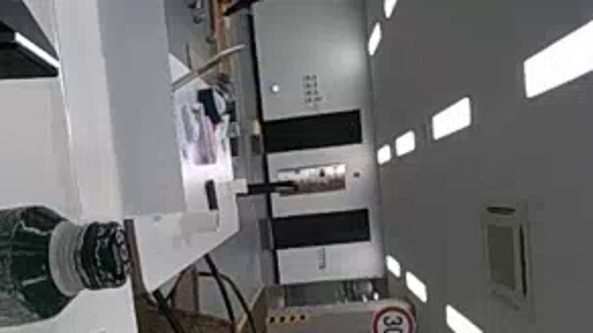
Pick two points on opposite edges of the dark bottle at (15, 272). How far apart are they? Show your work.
Actual span ≈ 6.4 cm
Opposite edges: (13, 210), (17, 323)
Span in pixels = √((17 - 13)² + (323 - 210)²) = 113 px
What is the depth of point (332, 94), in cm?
1051.5
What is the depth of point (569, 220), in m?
2.821
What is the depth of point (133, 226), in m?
0.881
